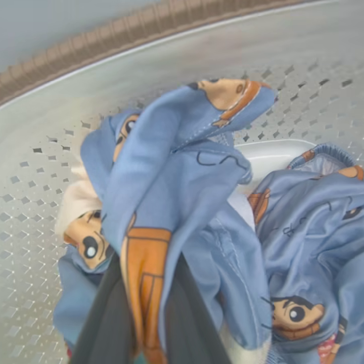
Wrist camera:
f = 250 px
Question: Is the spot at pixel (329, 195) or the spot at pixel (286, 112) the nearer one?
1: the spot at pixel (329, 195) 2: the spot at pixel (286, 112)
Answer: 1

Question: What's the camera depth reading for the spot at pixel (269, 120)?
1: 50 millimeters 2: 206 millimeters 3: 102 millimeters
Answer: 2

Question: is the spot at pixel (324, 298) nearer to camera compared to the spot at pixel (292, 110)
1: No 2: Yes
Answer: 2

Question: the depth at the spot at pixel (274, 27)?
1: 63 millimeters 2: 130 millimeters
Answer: 2

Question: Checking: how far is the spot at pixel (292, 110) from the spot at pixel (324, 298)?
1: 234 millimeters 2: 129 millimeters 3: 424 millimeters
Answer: 2

